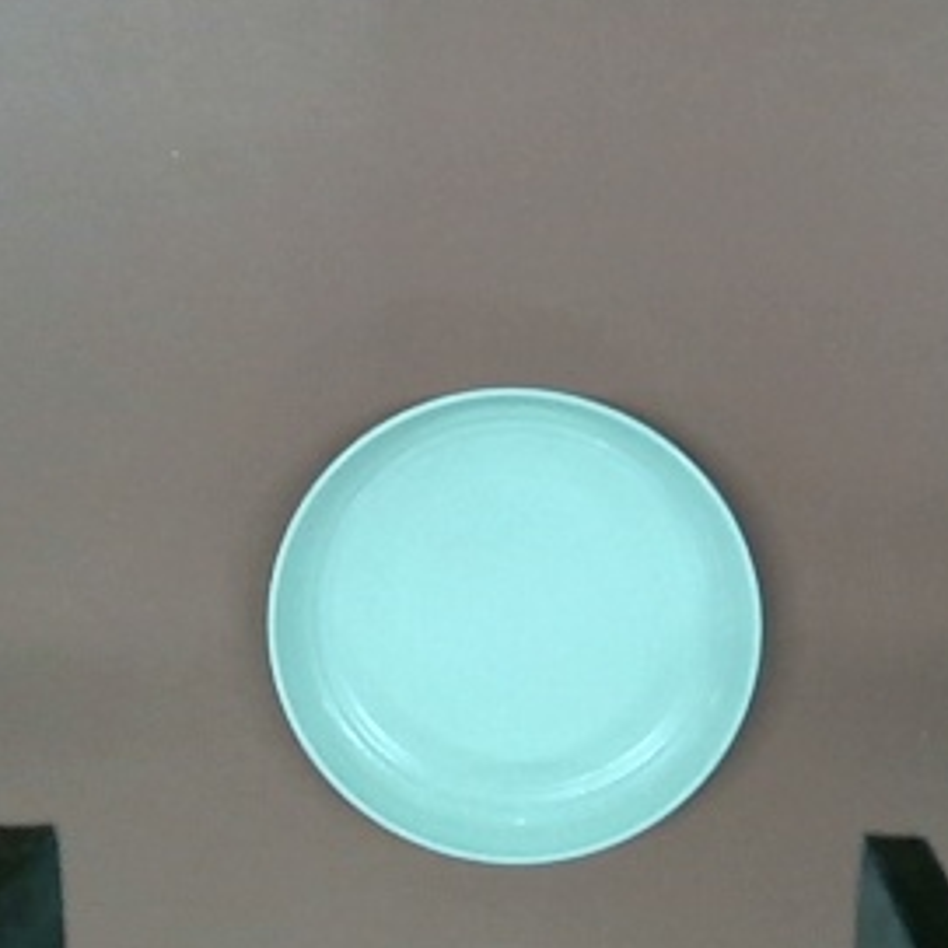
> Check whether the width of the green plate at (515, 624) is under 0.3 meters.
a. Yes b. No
a. Yes
